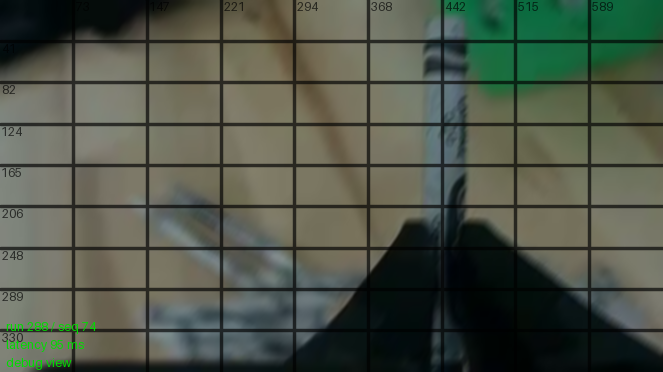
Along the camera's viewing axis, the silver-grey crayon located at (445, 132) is 10 centimeters out.
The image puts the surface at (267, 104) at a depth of 32 centimeters.
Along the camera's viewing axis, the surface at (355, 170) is 28 centimeters out.
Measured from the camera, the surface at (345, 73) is 32 centimeters away.
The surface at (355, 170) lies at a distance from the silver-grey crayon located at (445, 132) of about 18 centimeters.
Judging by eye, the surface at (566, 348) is 6 centimeters from the camera.
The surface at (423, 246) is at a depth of 9 centimeters.
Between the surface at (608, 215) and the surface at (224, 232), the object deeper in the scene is the surface at (224, 232).
